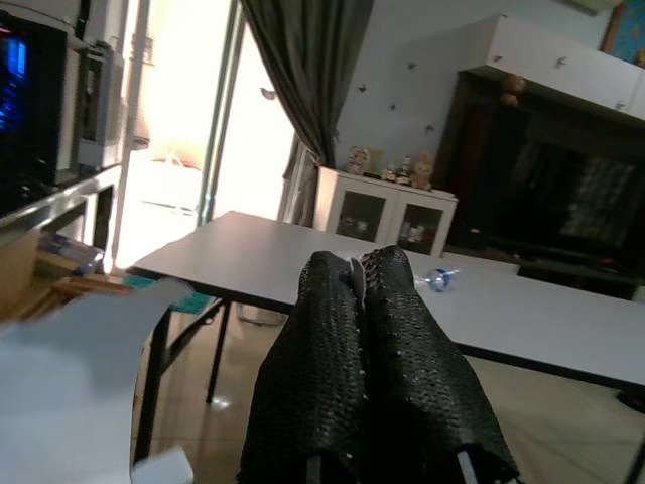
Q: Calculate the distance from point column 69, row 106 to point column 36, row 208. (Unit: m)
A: about 0.306 metres
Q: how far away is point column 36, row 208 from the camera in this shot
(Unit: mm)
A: about 962 millimetres
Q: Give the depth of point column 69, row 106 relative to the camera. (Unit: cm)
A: about 108.1 centimetres
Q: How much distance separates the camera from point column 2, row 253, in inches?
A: about 35.4 inches
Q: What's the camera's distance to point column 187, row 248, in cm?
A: about 86.1 centimetres
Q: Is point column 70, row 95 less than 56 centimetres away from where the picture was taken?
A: no
